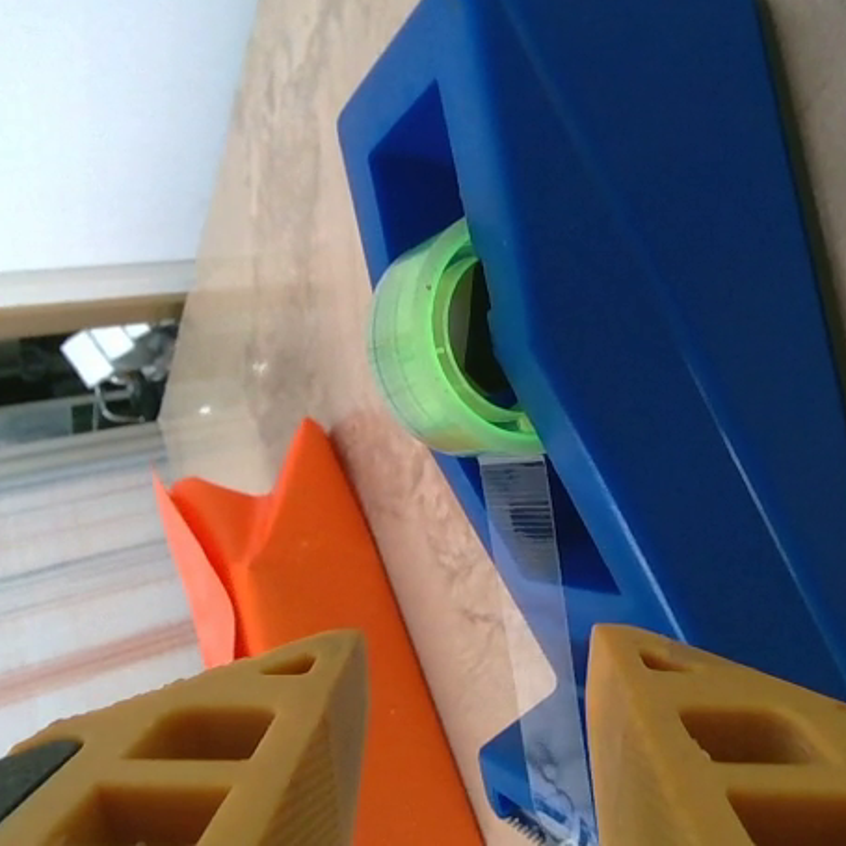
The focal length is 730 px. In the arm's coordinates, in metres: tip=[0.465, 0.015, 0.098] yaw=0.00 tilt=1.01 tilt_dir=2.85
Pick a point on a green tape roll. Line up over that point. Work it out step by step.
Green tape roll: pixel (428, 289)
Where the gripper would land: (676, 587)
Offset right in the picture ≈ -0.028 m
Offset up in the picture ≈ 0.045 m
Picture right, in the arm's axes = (cos(yaw), sin(yaw)) = (cos(0.00), sin(0.00)) = (1.000, 0.000)
Picture up, in the arm's axes = (-sin(yaw), cos(yaw)) = (0.000, 1.000)
Move = offset right × picture right + offset up × picture up = -0.028 × (1.000, 0.000) + 0.045 × (0.000, 1.000) = (-0.028, 0.045) m
Target = tip + move = (0.465, 0.015) + (-0.028, 0.045) = (0.437, 0.060) m
Distance to move = √((-0.028)² + 0.045²) = 0.053 m
Lined up already (within 0.02 m)? 0.053 ≥ 0.02, so no
